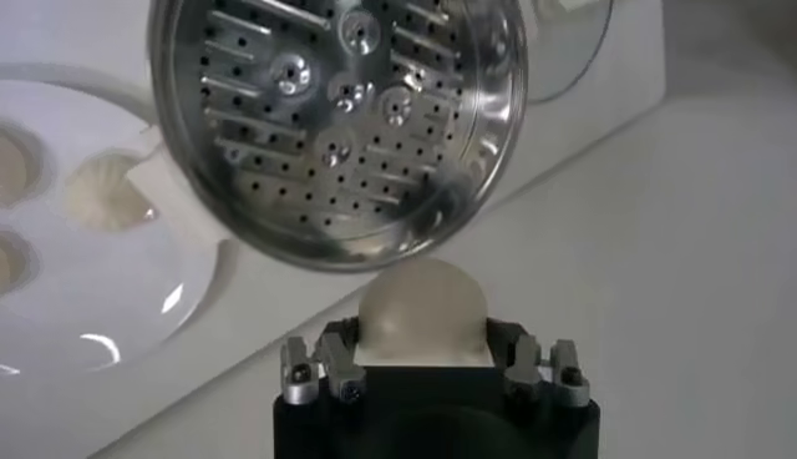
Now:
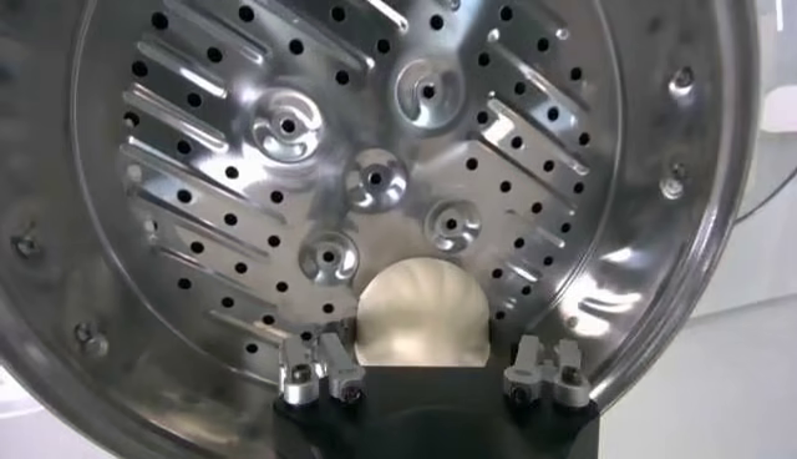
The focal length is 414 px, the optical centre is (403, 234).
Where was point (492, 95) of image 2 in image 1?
[395, 25]
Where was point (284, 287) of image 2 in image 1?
[312, 172]
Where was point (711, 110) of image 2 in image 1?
[501, 1]
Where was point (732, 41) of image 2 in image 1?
out of view
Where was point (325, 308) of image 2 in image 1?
[339, 179]
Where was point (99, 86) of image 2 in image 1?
[186, 76]
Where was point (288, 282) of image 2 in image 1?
[314, 168]
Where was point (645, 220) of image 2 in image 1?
[495, 70]
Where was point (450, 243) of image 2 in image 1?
[397, 118]
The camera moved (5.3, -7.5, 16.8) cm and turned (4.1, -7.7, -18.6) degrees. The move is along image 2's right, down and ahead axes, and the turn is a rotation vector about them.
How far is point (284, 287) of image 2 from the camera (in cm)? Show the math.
Same point in image 1: (312, 172)
Lens distortion: small
With the camera's turn undone = (312, 172) rotated by (-4.1, 7.7, 18.6) degrees = (388, 186)
Shift in x = 388 - 284 = 104 px
Pixels from centre = 388 - 403 = -15 px
Depth = (focal length * move right - pixels from centre * move ahead) / shift = (414 * 5.3 - (-15) * 16.8) / 104 = (2194.2 - (-252)) / 104 = 2446.2 / 104 = 23.5 cm
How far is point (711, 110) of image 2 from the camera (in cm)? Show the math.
Same point in image 1: (501, 1)
Lens distortion: small
With the camera's turn undone = (501, 1) rotated by (-4.1, 7.7, 18.6) degrees = (624, 80)
Shift in x = 624 - 711 = -87 px
Pixels from centre = 624 - 403 = 221 px
Depth = (focal length * move right - pixels from centre * move ahead) / shift = (414 * 5.3 - 221 * 16.8) / (-87) = (2194.2 - 3712.8) / (-87) = -1518.6 / (-87) = 17.5 cm
